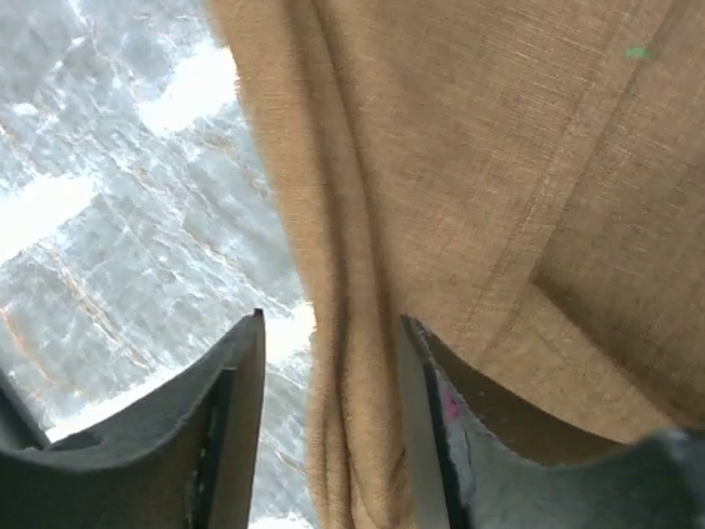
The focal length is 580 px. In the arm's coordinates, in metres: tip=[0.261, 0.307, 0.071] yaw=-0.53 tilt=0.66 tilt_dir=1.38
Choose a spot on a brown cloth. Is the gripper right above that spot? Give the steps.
Brown cloth: at (529, 104)
Going straight down, the gripper lands at: (365, 282)
Offset right in the picture ≈ 0.048 m
Offset up in the picture ≈ 0.056 m
Picture right, in the arm's axes = (cos(yaw), sin(yaw)) = (cos(-0.53), sin(-0.53)) = (0.863, -0.506)
Picture up, in the arm's axes = (-sin(yaw), cos(yaw)) = (0.506, 0.863)
Move = offset right × picture right + offset up × picture up = 0.048 × (0.863, -0.506) + 0.056 × (0.506, 0.863) = (0.070, 0.024) m
New position = tip + move = (0.261, 0.307) + (0.070, 0.024) = (0.331, 0.331) m
Distance to move = √(0.070² + 0.024²) = 0.074 m
Lined up (within 0.02 m)? 0.074 ≥ 0.02, so no
